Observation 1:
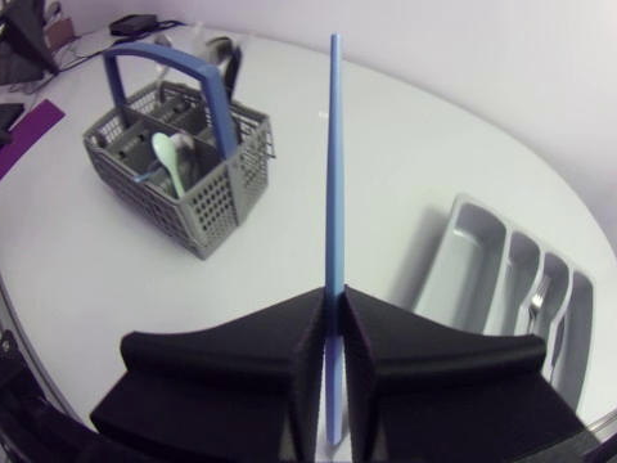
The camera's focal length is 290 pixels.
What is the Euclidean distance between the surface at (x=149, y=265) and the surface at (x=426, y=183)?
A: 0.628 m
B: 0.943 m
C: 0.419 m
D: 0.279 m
C: 0.419 m
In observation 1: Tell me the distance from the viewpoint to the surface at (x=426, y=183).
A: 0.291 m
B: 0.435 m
B: 0.435 m
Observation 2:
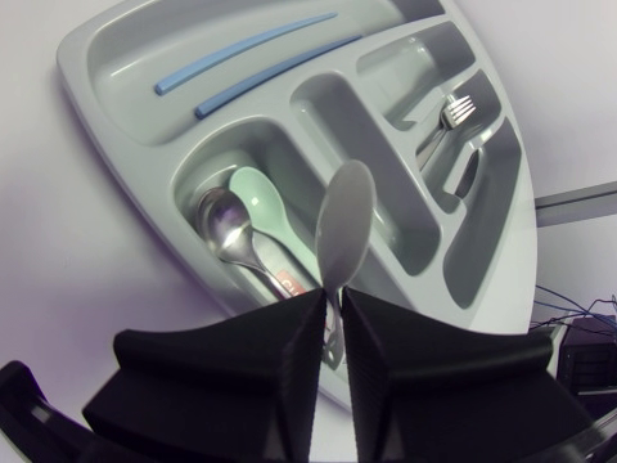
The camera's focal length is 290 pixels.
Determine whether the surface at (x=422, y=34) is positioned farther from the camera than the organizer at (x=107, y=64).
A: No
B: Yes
B: Yes
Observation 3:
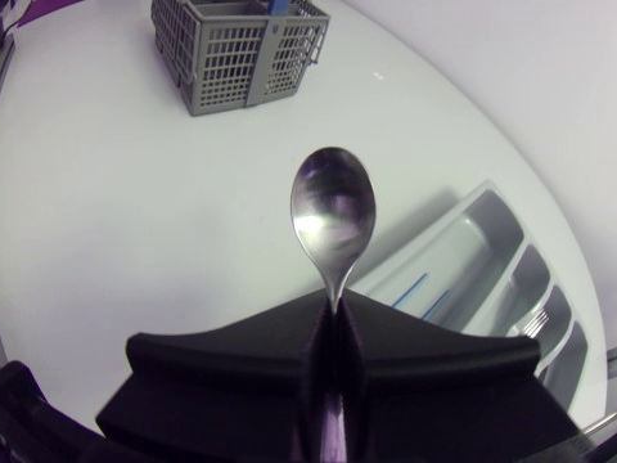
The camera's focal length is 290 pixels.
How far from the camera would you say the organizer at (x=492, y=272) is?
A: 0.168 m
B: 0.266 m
B: 0.266 m
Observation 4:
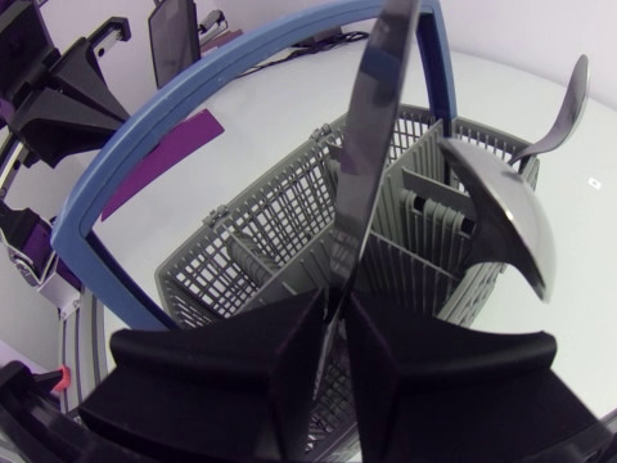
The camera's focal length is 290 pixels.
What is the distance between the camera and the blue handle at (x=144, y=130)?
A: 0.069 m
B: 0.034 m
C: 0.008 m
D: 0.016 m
A: 0.069 m
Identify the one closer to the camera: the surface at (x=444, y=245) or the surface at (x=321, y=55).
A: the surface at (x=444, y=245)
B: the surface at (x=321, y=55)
A: the surface at (x=444, y=245)
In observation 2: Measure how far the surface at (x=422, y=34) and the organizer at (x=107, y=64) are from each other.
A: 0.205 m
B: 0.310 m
B: 0.310 m
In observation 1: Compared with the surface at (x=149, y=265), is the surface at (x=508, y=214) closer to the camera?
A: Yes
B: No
B: No
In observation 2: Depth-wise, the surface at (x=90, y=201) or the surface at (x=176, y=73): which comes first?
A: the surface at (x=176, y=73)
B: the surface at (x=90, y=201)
B: the surface at (x=90, y=201)
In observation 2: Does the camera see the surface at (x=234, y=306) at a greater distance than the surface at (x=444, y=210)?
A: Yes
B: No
B: No
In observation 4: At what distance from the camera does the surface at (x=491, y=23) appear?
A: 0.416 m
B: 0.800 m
A: 0.416 m
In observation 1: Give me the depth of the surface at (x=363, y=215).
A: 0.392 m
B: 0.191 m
A: 0.392 m
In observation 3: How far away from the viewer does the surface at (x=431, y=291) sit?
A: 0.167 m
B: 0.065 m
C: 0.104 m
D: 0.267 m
D: 0.267 m
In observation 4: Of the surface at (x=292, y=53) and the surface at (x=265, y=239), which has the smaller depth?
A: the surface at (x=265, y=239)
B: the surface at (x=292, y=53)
A: the surface at (x=265, y=239)
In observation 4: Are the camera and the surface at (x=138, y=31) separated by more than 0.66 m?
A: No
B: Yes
B: Yes
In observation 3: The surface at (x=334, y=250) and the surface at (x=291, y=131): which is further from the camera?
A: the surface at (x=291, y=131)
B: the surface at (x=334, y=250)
A: the surface at (x=291, y=131)
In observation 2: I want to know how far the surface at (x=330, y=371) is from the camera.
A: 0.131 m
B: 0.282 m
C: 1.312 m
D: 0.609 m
A: 0.131 m
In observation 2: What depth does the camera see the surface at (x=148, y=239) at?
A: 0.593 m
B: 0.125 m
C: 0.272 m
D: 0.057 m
B: 0.125 m
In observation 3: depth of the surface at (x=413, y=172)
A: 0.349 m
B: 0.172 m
A: 0.349 m
